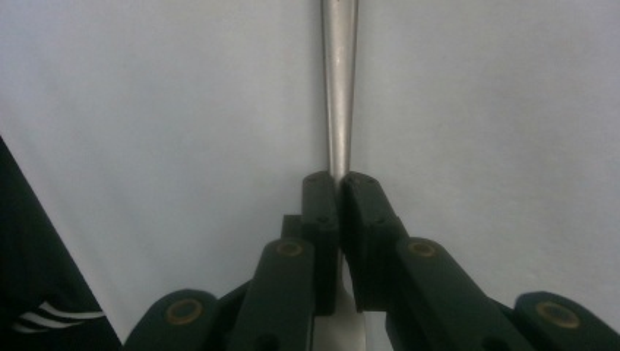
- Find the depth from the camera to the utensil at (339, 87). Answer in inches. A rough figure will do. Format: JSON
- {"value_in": 4}
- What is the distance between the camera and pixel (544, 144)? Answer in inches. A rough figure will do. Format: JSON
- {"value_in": 4}
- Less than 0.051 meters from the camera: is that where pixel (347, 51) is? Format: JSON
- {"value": false}
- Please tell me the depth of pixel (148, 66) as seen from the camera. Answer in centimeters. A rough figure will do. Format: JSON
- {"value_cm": 11}
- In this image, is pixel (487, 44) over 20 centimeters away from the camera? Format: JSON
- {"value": false}
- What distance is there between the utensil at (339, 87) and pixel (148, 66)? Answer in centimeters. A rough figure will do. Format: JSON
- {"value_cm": 7}
